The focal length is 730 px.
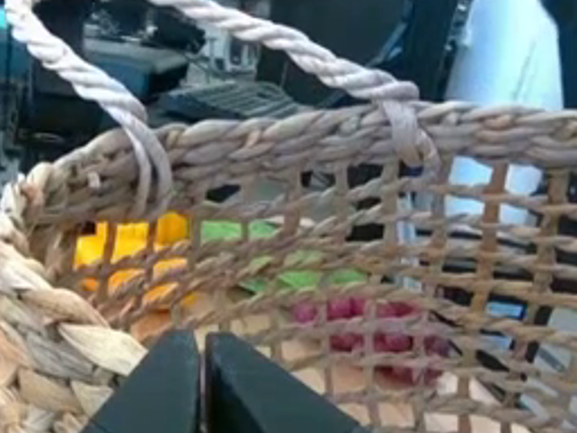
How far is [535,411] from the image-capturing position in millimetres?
321

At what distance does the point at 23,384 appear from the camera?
0.484 feet

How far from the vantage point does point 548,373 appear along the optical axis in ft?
1.031

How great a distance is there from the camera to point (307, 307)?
1.037ft

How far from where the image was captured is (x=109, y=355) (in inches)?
5.46

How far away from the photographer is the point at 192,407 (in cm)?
7.8

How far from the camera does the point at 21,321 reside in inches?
5.67
